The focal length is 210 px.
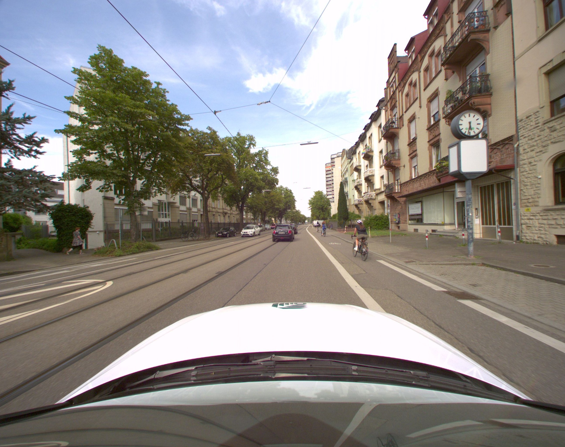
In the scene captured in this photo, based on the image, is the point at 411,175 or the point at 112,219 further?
the point at 112,219

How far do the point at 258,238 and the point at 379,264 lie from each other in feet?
47.8

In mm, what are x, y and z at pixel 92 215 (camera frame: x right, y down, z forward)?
(-13858, -444, 15108)

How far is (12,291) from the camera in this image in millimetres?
5283

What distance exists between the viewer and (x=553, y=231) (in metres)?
8.56

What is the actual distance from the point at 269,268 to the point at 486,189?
13.4 m

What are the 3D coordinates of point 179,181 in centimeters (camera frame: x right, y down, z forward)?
(-1211, -458, 2402)

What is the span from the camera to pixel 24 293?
16.4ft

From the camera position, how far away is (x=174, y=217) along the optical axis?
114 feet

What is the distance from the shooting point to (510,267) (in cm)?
581

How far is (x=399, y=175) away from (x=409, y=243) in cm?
1415

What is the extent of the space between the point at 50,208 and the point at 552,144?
24.6 meters

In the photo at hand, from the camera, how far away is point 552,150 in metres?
8.57

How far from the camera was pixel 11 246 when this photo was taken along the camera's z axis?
11414 mm

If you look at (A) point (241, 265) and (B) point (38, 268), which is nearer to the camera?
(A) point (241, 265)

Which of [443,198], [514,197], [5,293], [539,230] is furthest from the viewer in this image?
[443,198]

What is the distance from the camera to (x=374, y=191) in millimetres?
30812

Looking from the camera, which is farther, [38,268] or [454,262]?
[38,268]

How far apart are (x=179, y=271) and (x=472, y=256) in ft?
33.1

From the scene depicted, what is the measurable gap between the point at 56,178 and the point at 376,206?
3250cm

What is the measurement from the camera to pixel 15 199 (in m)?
10.5

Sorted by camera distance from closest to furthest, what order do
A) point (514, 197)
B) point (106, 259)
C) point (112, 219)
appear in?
point (514, 197), point (106, 259), point (112, 219)

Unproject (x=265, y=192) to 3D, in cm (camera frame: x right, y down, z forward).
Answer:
(-522, -743, 5346)
